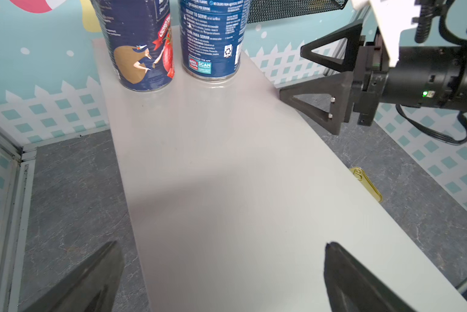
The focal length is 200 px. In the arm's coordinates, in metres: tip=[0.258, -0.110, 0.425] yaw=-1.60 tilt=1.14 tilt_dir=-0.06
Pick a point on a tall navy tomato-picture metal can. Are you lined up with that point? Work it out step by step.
Tall navy tomato-picture metal can: pixel (140, 31)
Where the gripper would land if lowered vertically: (212, 277)
Error right in the image ≈ -0.077 m
Error up in the image ≈ 0.181 m
Image right, in the arm's axes = (cos(yaw), sin(yaw)) = (cos(-1.60), sin(-1.60)) = (-0.029, -1.000)
Image up, in the arm's axes = (-sin(yaw), cos(yaw)) = (1.000, -0.029)
Move = error right × image right + error up × image up = -0.077 × (-0.029, -1.000) + 0.181 × (1.000, -0.029) = (0.183, 0.072) m
Target = tip + move = (0.258, -0.110) + (0.183, 0.072) = (0.441, -0.038) m
Length of the move = √(0.183² + 0.072²) = 0.197 m
Lined up (within 0.02 m)? 0.197 ≥ 0.02, so no
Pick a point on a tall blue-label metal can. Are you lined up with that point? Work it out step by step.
Tall blue-label metal can: pixel (214, 22)
Where the gripper would land if lowered vertically: (212, 277)
Error right in the image ≈ -0.005 m
Error up in the image ≈ 0.203 m
Image right, in the arm's axes = (cos(yaw), sin(yaw)) = (cos(-1.60), sin(-1.60)) = (-0.029, -1.000)
Image up, in the arm's axes = (-sin(yaw), cos(yaw)) = (1.000, -0.029)
Move = error right × image right + error up × image up = -0.005 × (-0.029, -1.000) + 0.203 × (1.000, -0.029) = (0.203, -0.001) m
Target = tip + move = (0.258, -0.110) + (0.203, -0.001) = (0.461, -0.111) m
Length of the move = √(0.203² + (-0.001)²) = 0.203 m
Lined up (within 0.02 m)? 0.203 ≥ 0.02, so no
